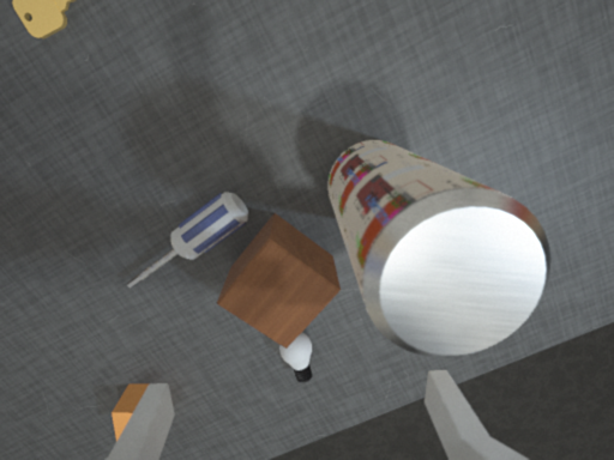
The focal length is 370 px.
Guess how far the cube seen at (280, 282) is from the lens. The camera is 194 millimetres from the cube seen at (280, 282).
the depth at the bulb seen at (299, 357)? About 241 millimetres from the camera.
Which is nearest the camera out of the spot at pixel (214, 356) and the can seen at (437, 250)? The can seen at (437, 250) is closest.
Check if the spot at pixel (293, 13) is closer to camera than the spot at pixel (130, 352). Yes.
Tell me the distance between the camera and the screwdriver seen at (202, 231). Depth: 211 millimetres.
Can you tell how far the spot at pixel (109, 255) is from the camera? That's 238 millimetres.
